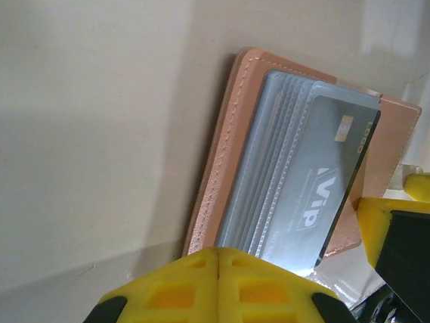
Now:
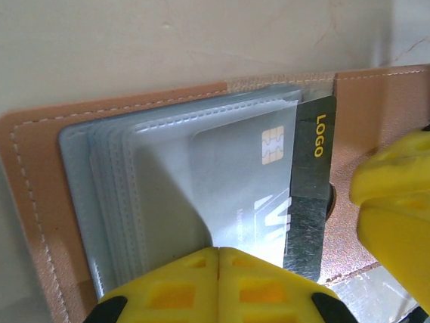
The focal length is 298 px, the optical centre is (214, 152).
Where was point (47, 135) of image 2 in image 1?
[258, 70]
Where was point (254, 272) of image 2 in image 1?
on the gripper
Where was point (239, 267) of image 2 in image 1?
on the gripper
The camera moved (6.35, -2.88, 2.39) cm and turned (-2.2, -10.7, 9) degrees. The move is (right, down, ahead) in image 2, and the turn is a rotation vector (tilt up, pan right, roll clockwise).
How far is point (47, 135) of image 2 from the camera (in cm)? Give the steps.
Same point in image 1: (258, 70)
Lens distortion: small
Without the rotation = (258, 70) rotated by (2.2, 10.7, -9) degrees = (302, 43)
Shift in x = 302 − 47 = 255 px
Pixels from centre = 302 − 214 = 88 px
Depth = (focal length × move right − pixels from centre × move ahead) / shift = (298 × 6.35 − 88 × 2.39) / 255 = (1892.3 − 210.32) / 255 = 1681.98 / 255 = 6.6 cm
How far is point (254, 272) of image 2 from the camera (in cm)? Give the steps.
Same point in image 1: it moves with the camera, so can't triangulate
Estimated depth ≈ 7.3 cm
